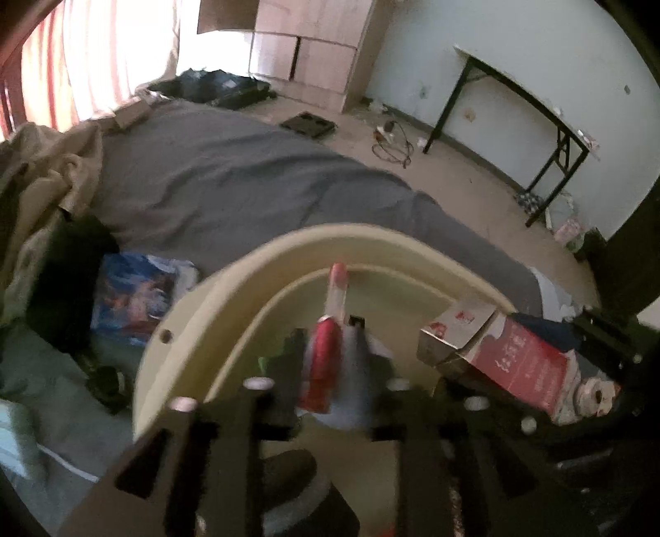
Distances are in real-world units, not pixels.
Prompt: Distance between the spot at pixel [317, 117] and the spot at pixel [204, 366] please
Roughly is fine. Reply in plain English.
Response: distance from the spot at pixel [317, 117] to the spot at pixel [204, 366] is roughly 137cm

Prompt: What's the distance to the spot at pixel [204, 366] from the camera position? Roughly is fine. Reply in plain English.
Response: The camera's distance to the spot at pixel [204, 366] comes out to 10cm.

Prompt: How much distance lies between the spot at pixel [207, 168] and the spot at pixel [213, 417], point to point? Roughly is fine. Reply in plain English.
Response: The actual distance between the spot at pixel [207, 168] and the spot at pixel [213, 417] is close to 21cm.

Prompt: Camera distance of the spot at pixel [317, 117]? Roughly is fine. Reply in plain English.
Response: The depth of the spot at pixel [317, 117] is 119cm.

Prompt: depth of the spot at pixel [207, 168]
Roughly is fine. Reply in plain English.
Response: Judging by eye, the spot at pixel [207, 168] is 21cm from the camera.

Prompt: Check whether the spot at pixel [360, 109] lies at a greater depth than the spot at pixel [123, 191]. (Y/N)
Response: Y

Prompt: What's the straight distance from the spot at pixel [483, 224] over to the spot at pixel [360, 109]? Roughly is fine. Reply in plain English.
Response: The actual distance between the spot at pixel [483, 224] and the spot at pixel [360, 109] is close to 110cm.

